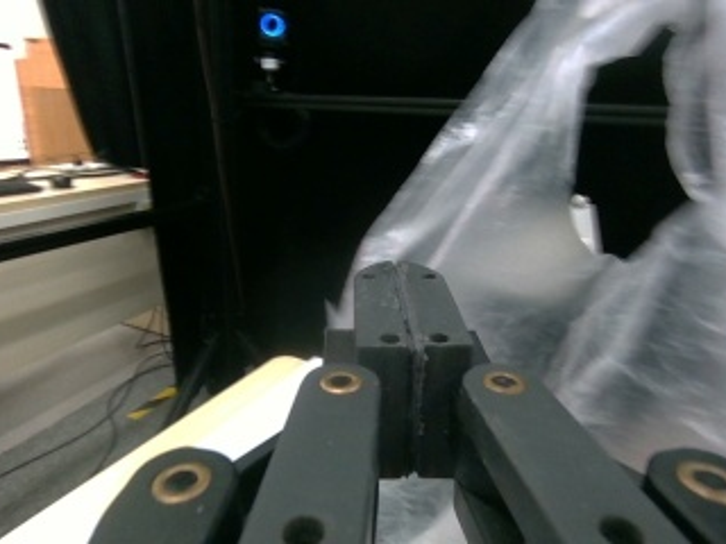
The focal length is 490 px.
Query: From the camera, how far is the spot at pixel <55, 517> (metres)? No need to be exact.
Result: The spot at pixel <55, 517> sits about 0.43 metres away.
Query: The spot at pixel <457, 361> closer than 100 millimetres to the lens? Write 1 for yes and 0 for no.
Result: 1
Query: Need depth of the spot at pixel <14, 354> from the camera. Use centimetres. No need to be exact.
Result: Depth: 143 centimetres.
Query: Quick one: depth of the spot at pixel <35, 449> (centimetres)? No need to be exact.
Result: About 146 centimetres.
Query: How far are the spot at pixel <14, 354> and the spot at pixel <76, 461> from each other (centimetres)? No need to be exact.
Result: My estimate is 37 centimetres.
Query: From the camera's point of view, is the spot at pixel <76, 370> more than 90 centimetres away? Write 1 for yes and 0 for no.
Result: 1
